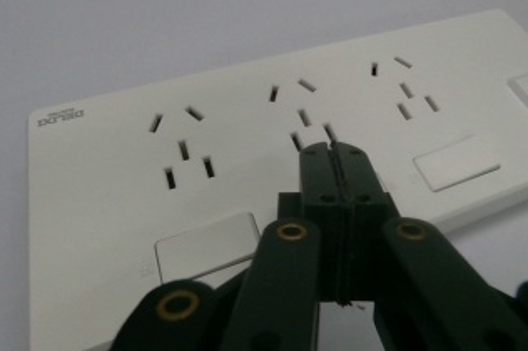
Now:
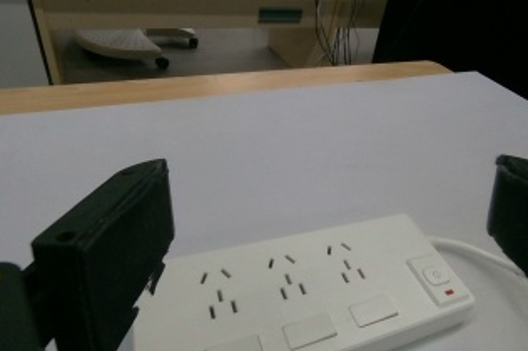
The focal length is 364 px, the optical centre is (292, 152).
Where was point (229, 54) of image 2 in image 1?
out of view
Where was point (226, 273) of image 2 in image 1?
[195, 113]
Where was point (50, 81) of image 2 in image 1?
out of view
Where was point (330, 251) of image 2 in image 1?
[375, 70]
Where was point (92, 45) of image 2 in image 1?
out of view
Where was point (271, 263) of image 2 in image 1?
[274, 93]
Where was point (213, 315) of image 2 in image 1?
[171, 182]
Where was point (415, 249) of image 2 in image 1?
[522, 62]
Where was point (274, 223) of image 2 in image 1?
[284, 39]
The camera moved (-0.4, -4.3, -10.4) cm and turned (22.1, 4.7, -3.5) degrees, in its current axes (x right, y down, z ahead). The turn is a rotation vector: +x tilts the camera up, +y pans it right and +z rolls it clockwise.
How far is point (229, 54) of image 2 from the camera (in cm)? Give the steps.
In image 1: out of view, so can't triangulate
Depth ≈ 196.5 cm
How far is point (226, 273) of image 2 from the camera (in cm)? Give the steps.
In image 1: (195, 113)
Lens distortion: small
With the camera's turn undone = (195, 113) rotated by (-22.1, -4.7, 3.5) degrees = (157, 250)
Parallax in x = 157 − 226 = -69 px
Pixels from centre = 157 − 292 = -135 px
Depth = (focal length × move right − pixels from centre × move ahead) / parallax = (364 × (-0.4) − (-135) × (-10.4)) / (-69) = (-145.6 − 1404) / (-69) = -1549.6 / (-69) = 22.5 cm
